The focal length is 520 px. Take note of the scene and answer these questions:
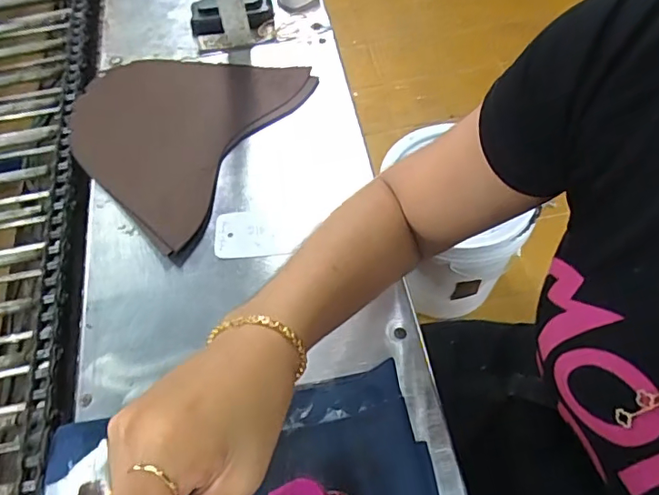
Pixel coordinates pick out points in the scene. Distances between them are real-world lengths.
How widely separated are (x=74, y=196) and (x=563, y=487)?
0.557m

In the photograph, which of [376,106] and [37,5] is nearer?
[37,5]

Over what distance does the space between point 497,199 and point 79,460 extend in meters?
0.371

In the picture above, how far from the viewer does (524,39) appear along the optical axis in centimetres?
177.0

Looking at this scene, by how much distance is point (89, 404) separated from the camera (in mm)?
443

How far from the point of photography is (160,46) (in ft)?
2.210

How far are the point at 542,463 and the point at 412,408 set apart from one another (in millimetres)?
124

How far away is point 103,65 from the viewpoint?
666 mm

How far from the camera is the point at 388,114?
1602 millimetres

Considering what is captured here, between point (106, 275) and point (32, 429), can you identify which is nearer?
point (32, 429)

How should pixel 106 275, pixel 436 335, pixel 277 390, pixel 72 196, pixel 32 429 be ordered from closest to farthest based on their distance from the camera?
pixel 277 390, pixel 32 429, pixel 106 275, pixel 72 196, pixel 436 335

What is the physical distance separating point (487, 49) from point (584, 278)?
165.5 cm

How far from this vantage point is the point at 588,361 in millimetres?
275

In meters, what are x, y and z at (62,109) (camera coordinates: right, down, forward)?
(-0.332, -0.171, 0.650)

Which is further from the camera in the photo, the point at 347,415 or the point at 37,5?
the point at 37,5

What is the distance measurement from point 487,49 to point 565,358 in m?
1.661

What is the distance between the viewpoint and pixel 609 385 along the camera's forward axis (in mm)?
265

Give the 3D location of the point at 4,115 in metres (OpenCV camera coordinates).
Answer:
(-0.400, -0.163, 0.644)

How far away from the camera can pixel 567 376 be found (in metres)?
0.292

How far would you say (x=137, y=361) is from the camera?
0.461m

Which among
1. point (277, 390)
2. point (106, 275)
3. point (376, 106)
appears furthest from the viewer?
point (376, 106)

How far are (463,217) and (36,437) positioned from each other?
0.395 meters

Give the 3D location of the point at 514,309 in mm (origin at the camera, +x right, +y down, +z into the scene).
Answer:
(447, 151, 1267)
